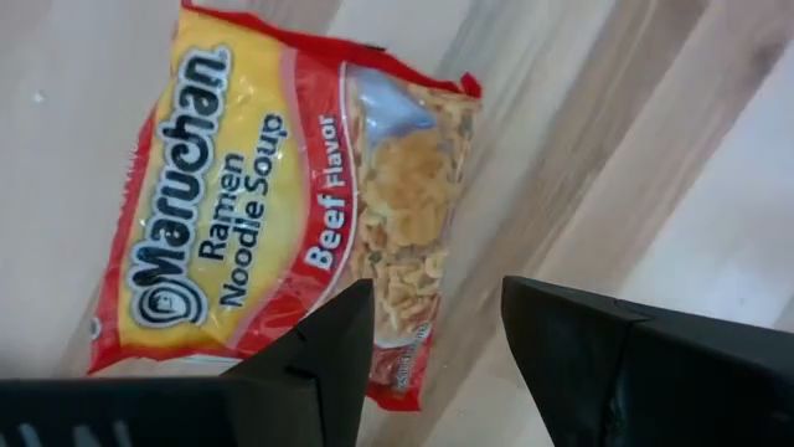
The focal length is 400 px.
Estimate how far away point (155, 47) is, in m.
0.147
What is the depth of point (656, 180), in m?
0.182
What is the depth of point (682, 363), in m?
0.050
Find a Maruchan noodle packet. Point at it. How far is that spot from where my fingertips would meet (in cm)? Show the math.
Where the fingertips would meet: at (437, 298), depth ≈ 11.0 cm
Maruchan noodle packet: at (293, 184), depth ≈ 14.1 cm
Ahead = object depth − fingertip depth = 14.1 − 11.0 = 3.1 cm
Right of the fingertips ≈ -4.8 cm
Down from the fingertips ≈ -3.4 cm
Straight-line distance = √(ahead² + right² + down²) = √(3.1² + (-4.8)² + (-3.4)²) = 6.6 cm
